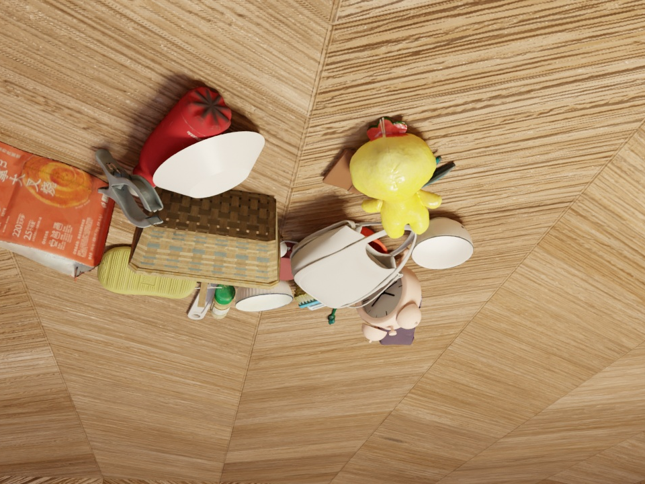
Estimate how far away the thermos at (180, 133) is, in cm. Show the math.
Opposite edges: (133, 171), (225, 101)
Actual span across the line of sight ≈ 17.1 cm
Span in the image = sqrt((225 - 133)^2 + (171 - 101)^2) = 116 px
Focal length ≈ 620 px
Depth = focal length * actual span / span in the image = 620 * 17.1 / 116 = 91.4 cm
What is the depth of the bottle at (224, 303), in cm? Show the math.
Opposite edges: (226, 285), (219, 319)
Actual span across the line of sight ≈ 7.3 cm
Span in the image = sqrt((226 - 219)^2 + (319 - 285)^2) = 35 px
Depth = focal length * actual span / span in the image = 620 * 7.3 / 35 = 129.3 cm
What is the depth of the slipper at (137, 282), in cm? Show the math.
Opposite edges: (104, 253), (186, 297)
Actual span across the line of sight ≈ 18.3 cm
Span in the image = sqrt((186 - 104)^2 + (297 - 253)^2) = 93 px
Depth = focal length * actual span / span in the image = 620 * 18.3 / 93 = 122.0 cm
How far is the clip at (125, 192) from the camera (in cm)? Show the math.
Opposite edges: (95, 156), (163, 222)
Actual span across the line of sight ≈ 14.2 cm
Span in the image = sqrt((163 - 95)^2 + (222 - 156)^2) = 95 px
Depth = focal length * actual span / span in the image = 620 * 14.2 / 95 = 92.7 cm
